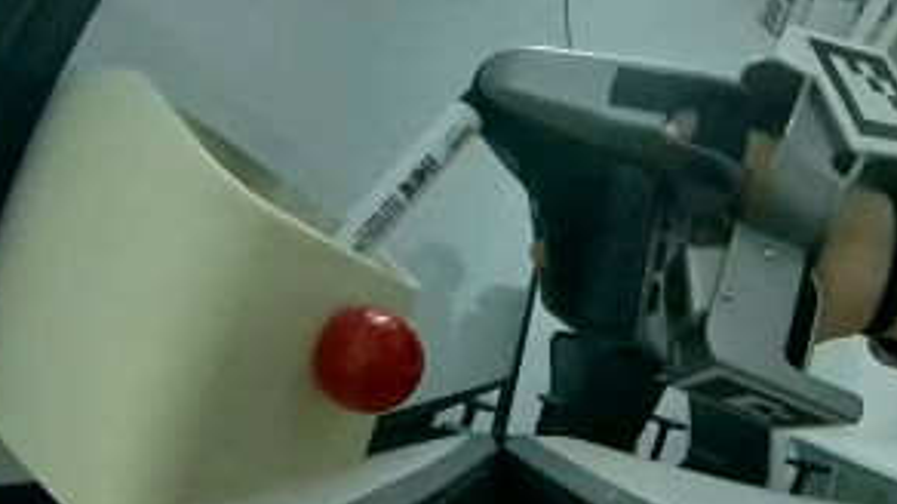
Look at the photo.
Compute the depth of the red magnet in camera coordinates. (Unit: inches) A rough figure will do. Don't use digits. Answer: five inches
Test: the red magnet width greater than 0.67 inches? Answer: yes
